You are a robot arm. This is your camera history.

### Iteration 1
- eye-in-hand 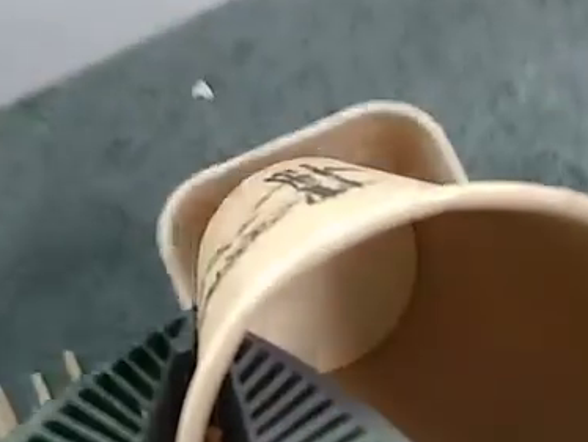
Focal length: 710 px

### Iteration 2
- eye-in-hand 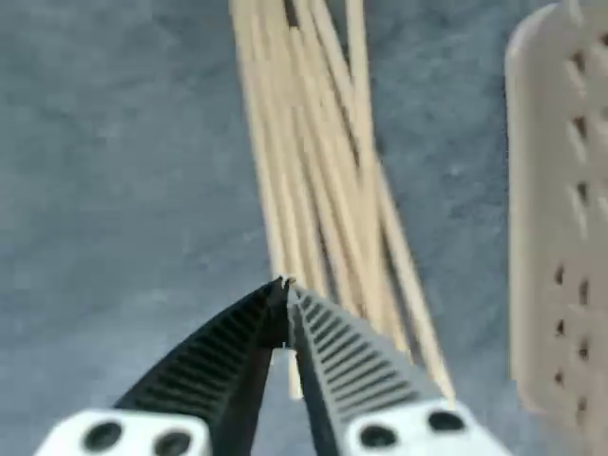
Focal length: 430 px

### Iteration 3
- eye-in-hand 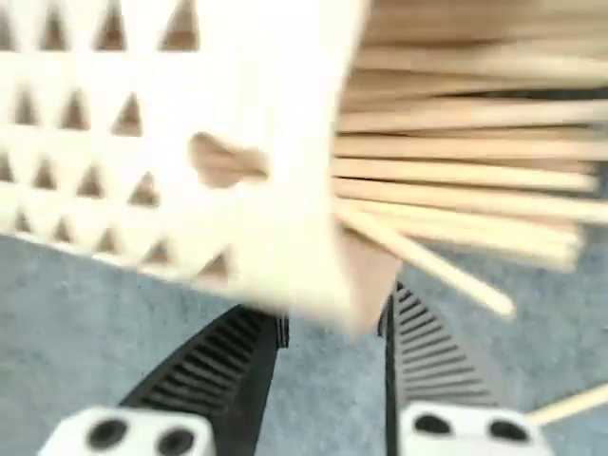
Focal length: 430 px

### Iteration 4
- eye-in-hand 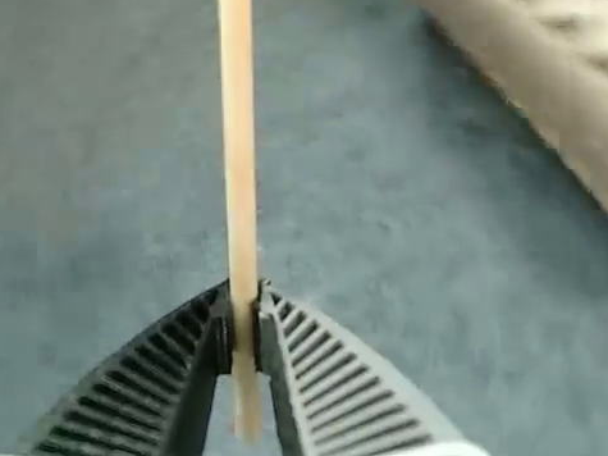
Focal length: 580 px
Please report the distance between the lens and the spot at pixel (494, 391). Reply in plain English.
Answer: The distance from the camera to the spot at pixel (494, 391) is 238 mm.
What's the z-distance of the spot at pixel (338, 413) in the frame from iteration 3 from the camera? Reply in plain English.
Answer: The camera depth at the spot at pixel (338, 413) in the frame from iteration 3 is 200 mm.
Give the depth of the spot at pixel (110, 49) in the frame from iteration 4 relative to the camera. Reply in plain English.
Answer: From where the picture was taken, the spot at pixel (110, 49) in the frame from iteration 4 is about 288 mm away.
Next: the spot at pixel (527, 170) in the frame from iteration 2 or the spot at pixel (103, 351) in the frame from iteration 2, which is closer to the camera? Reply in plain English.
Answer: Checking the spot at pixel (527, 170) in the frame from iteration 2 against the spot at pixel (103, 351) in the frame from iteration 2, the one with less depth is the spot at pixel (527, 170) in the frame from iteration 2.
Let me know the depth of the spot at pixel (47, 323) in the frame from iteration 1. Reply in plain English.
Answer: From where the picture was taken, the spot at pixel (47, 323) in the frame from iteration 1 is about 344 mm away.
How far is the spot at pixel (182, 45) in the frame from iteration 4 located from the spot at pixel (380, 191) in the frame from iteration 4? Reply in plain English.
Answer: A string stretched from the spot at pixel (182, 45) in the frame from iteration 4 to the spot at pixel (380, 191) in the frame from iteration 4 would measure 124 mm.
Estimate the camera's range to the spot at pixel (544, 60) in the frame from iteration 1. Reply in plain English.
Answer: From the lens, the spot at pixel (544, 60) in the frame from iteration 1 is about 348 mm away.
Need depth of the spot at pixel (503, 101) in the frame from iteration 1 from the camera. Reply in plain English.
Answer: The distance from the camera to the spot at pixel (503, 101) in the frame from iteration 1 comes out to 341 mm.
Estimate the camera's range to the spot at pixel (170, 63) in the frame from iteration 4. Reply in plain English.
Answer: The range from the camera to the spot at pixel (170, 63) in the frame from iteration 4 is 283 mm.
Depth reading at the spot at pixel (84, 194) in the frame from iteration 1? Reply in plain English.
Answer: The range from the camera to the spot at pixel (84, 194) in the frame from iteration 1 is 367 mm.
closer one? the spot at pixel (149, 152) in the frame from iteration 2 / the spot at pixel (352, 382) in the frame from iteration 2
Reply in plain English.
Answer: Between the spot at pixel (149, 152) in the frame from iteration 2 and the spot at pixel (352, 382) in the frame from iteration 2, the one more in the foreground is the spot at pixel (352, 382) in the frame from iteration 2.
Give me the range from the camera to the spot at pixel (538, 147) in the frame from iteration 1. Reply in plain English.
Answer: Measured from the camera, the spot at pixel (538, 147) in the frame from iteration 1 is 334 mm away.
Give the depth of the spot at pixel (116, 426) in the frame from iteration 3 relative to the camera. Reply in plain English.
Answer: From where the picture was taken, the spot at pixel (116, 426) in the frame from iteration 3 is about 75 mm away.
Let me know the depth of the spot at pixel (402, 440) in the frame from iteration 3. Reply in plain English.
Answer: The spot at pixel (402, 440) in the frame from iteration 3 appears at a camera distance of 71 mm.
